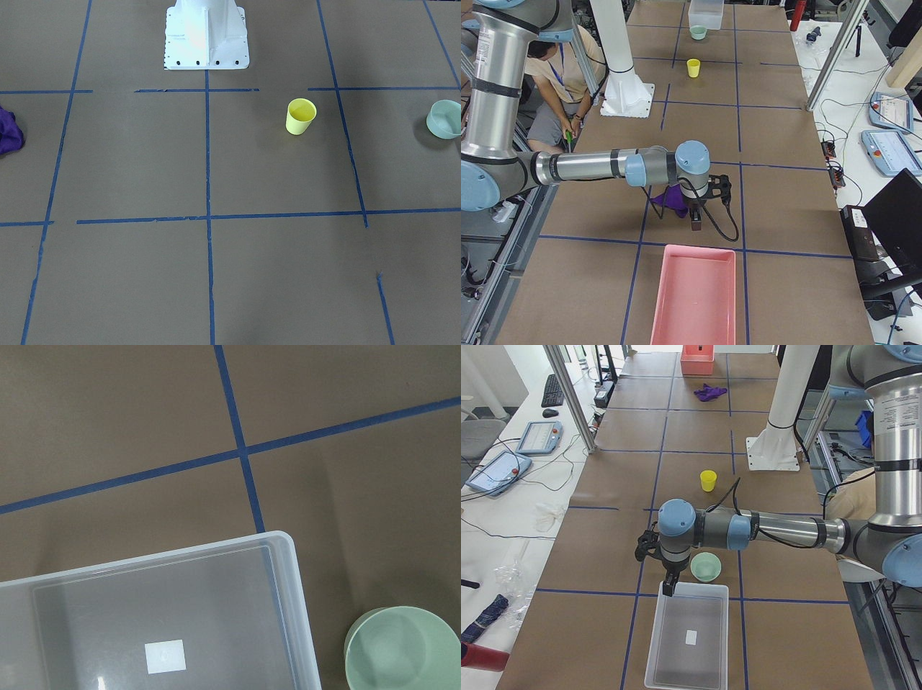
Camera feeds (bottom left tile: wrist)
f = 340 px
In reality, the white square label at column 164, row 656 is 44 mm wide.
